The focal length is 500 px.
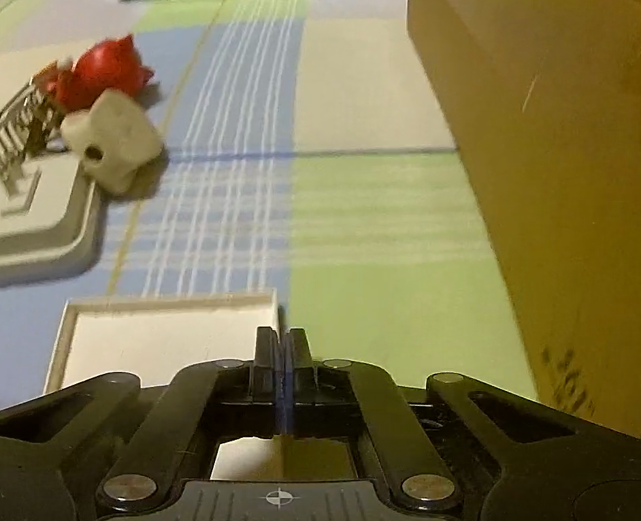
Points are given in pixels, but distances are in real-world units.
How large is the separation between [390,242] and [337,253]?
0.024m

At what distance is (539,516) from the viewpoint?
53 mm

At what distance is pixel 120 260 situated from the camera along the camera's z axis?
21.6 centimetres

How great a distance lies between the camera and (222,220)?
232 millimetres

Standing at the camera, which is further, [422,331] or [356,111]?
[356,111]

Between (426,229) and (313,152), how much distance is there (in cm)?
7.7

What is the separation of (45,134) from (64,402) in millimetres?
235

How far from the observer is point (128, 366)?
180 millimetres

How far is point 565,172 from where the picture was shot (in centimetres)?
13.7

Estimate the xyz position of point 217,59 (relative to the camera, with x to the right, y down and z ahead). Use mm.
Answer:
(-72, -142, 337)

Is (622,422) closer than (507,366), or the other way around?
(622,422)

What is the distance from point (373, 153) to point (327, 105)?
0.053 meters

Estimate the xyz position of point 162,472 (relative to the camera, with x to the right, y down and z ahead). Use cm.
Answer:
(-2.0, 2.9, 6.1)

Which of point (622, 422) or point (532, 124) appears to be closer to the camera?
point (622, 422)

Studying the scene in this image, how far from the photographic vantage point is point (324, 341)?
189 mm

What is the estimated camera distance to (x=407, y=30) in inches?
14.30

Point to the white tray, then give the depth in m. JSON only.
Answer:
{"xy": [171, 340], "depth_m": 0.188}

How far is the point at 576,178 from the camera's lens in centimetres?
13.1
